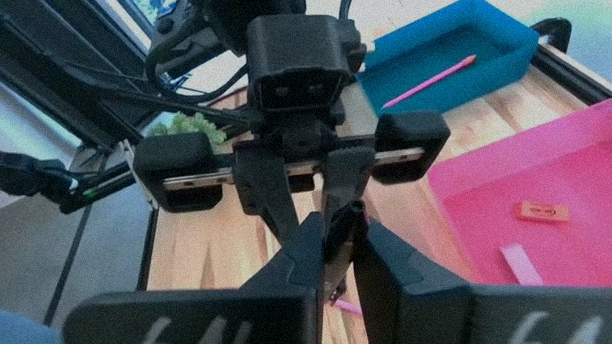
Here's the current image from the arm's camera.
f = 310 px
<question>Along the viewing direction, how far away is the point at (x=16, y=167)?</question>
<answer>Somewhere near 25.1 inches.</answer>
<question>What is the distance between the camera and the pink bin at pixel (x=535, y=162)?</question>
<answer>15.8 inches, roughly.</answer>
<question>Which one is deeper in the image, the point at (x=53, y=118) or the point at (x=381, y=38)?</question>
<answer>The point at (x=53, y=118) is farther.</answer>
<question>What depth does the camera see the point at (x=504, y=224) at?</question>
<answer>That's 14.7 inches.</answer>
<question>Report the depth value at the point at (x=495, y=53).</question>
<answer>Close to 21.0 inches.</answer>
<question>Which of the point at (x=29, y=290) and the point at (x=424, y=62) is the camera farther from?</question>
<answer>The point at (x=29, y=290).</answer>
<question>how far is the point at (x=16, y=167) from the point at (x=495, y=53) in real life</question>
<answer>Close to 37.8 inches.</answer>
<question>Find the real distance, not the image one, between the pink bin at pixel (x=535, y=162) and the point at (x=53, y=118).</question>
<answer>I get 128.0 inches.</answer>
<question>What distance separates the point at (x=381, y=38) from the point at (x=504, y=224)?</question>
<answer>Roughly 15.4 inches in a straight line.</answer>
